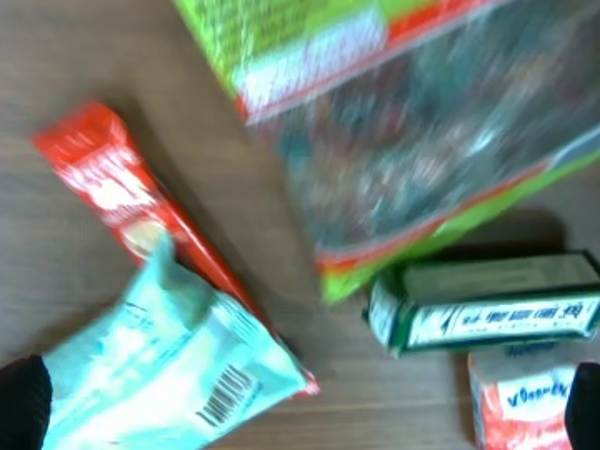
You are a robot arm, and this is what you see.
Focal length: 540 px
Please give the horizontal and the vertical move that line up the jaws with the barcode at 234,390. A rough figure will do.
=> left: 3 cm / down: 9 cm
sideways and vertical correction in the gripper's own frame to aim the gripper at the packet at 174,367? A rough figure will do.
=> left: 5 cm / down: 7 cm
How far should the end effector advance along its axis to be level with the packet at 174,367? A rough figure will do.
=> around 8 cm
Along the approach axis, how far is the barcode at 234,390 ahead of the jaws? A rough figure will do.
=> around 9 cm
